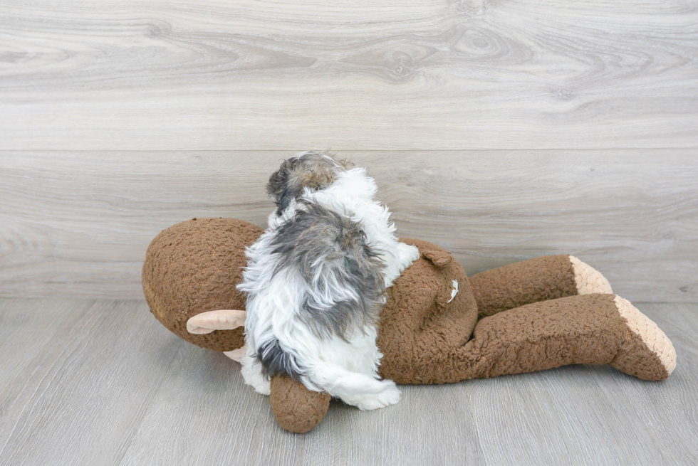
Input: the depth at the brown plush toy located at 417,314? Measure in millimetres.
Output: 710 millimetres or so.
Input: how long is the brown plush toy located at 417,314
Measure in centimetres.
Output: My estimate is 60.0 centimetres.
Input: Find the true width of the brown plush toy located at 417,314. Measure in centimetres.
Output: Around 15.9 centimetres across.
